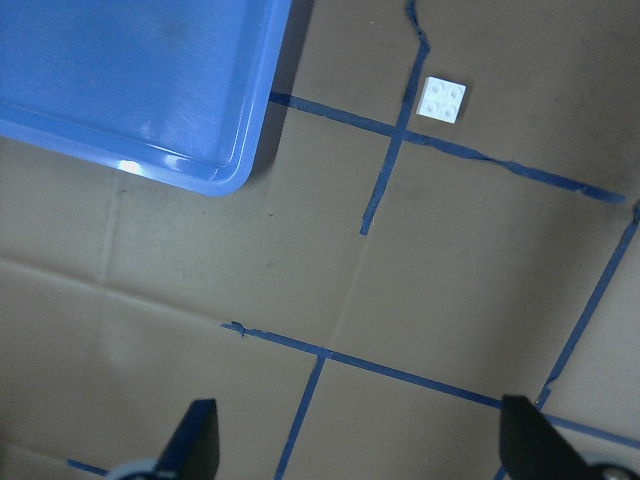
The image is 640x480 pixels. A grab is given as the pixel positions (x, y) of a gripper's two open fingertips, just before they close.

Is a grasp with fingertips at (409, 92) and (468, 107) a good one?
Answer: Yes

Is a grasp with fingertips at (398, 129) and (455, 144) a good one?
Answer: No

